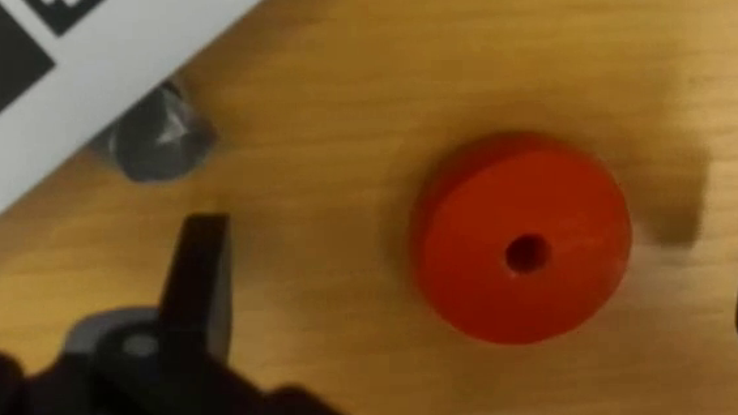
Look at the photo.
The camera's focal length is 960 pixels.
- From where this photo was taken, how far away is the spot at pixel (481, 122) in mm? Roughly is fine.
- The spot at pixel (481, 122) sits about 162mm away.
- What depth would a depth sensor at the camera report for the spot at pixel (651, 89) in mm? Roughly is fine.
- Roughly 164mm.
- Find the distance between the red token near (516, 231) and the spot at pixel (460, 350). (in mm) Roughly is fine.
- It comes to 31mm.
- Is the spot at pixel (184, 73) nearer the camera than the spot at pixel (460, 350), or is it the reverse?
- The spot at pixel (184, 73) is closest.
